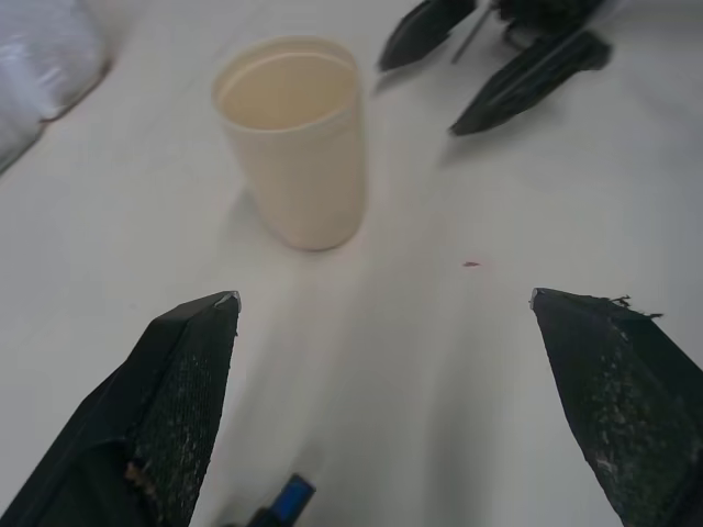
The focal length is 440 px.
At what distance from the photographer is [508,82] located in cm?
20.5

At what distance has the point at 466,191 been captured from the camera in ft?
0.745

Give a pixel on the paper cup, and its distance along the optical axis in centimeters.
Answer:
[294, 137], 16.4 centimeters

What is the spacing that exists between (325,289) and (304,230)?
0.030 metres

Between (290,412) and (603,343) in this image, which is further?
(290,412)

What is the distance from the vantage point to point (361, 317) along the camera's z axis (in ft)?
0.650

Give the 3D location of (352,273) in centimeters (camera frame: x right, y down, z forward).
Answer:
(0.2, 0.3, 21.1)

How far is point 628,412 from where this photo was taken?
6.8cm

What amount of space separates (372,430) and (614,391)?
0.115 metres

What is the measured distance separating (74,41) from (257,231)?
0.211m

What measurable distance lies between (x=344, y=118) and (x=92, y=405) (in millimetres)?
141

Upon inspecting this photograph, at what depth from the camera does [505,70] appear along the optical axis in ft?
0.683

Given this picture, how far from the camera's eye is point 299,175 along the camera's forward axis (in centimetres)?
18.1

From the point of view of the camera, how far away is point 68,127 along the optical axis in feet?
0.987

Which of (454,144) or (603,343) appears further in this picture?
(454,144)

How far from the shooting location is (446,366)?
0.182 m

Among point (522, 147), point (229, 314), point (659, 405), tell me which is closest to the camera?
point (659, 405)

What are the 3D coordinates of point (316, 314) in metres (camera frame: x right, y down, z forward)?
(-0.015, 0.022, 0.202)
